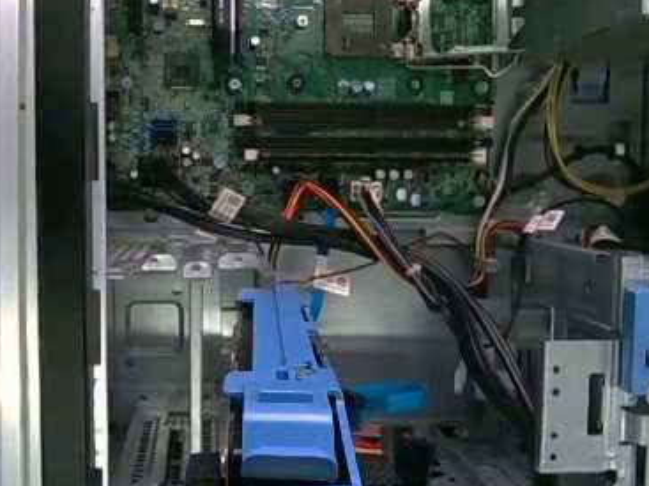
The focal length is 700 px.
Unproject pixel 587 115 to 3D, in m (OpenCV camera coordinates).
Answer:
(0.171, -0.084, 0.480)

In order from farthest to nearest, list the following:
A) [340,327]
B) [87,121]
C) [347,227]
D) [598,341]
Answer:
[340,327]
[347,227]
[598,341]
[87,121]

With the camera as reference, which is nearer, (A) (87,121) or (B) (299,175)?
(A) (87,121)

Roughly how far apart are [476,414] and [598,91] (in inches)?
9.00

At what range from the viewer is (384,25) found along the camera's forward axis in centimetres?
43.9

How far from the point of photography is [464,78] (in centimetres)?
45.3

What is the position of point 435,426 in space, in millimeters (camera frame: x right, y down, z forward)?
(73, 122, 484)

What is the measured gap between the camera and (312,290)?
0.40 metres

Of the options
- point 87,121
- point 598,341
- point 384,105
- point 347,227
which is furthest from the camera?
point 384,105

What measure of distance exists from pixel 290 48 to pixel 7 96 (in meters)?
0.18

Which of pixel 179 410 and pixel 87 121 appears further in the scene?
pixel 179 410

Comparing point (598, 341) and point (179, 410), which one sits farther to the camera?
point (179, 410)

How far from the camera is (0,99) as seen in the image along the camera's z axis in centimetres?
42.4

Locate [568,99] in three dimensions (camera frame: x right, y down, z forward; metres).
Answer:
(0.158, -0.094, 0.475)

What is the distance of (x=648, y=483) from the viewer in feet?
1.12

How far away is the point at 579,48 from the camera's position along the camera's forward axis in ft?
1.31

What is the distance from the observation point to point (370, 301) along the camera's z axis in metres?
0.48

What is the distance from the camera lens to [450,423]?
0.49 metres

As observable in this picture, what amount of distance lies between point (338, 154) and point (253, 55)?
0.08 metres

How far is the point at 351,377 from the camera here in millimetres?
479

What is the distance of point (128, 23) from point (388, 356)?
27.3cm

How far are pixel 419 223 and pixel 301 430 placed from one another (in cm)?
34.7

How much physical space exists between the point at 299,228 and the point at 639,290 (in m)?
0.16
